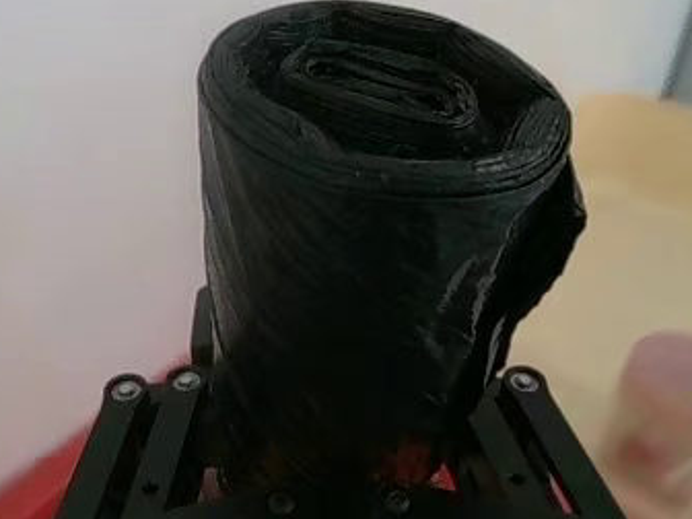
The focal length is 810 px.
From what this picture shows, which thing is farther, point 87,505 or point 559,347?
point 559,347

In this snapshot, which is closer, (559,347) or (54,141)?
(54,141)

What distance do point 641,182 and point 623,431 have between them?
0.982ft

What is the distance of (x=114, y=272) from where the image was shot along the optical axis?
0.292 meters

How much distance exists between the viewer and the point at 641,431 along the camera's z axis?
0.379 m

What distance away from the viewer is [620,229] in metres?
0.612

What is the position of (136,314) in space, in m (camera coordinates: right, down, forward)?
(-0.082, 0.021, 0.313)

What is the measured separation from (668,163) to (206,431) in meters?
0.554

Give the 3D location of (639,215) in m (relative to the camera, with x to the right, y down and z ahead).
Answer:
(0.222, -0.034, 0.628)

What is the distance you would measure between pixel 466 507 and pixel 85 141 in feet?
0.602

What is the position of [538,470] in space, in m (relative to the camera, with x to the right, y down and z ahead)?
(0.033, 0.036, 0.142)

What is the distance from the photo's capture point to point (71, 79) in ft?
0.784

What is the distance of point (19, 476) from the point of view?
11.49 inches

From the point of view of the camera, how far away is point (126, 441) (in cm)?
14.2

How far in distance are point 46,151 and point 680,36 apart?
784 millimetres

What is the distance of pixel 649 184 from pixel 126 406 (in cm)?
56.5

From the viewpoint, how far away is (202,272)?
33.8 centimetres

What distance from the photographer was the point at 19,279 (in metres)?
0.253

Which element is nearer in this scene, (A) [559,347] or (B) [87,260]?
(B) [87,260]

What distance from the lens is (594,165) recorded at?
2.135 feet

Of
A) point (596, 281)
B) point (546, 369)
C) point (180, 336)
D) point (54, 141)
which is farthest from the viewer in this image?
point (596, 281)

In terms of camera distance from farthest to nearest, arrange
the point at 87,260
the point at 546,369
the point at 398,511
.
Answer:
the point at 546,369 > the point at 87,260 > the point at 398,511

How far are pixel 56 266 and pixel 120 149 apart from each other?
45mm
